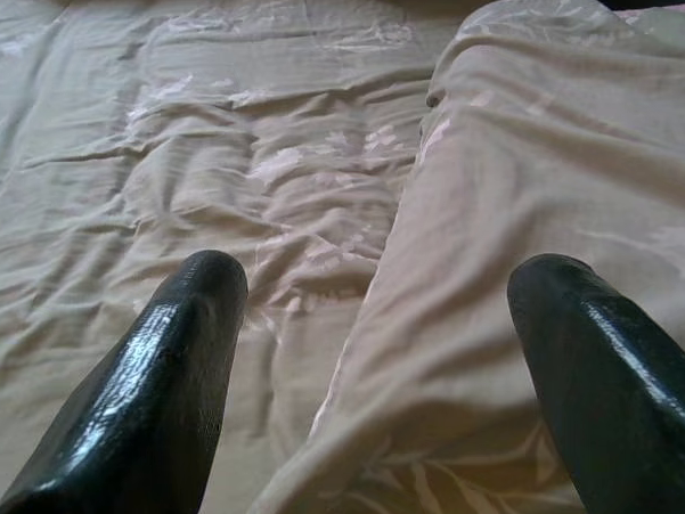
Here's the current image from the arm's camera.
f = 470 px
distance from camera to the surface at <531, 499> - 235 mm.
distance from camera to the surface at <684, 170> - 324 mm.
distance from camera to the surface at <288, 302> - 406 mm.
distance from camera to the surface at <246, 435> - 330 mm.
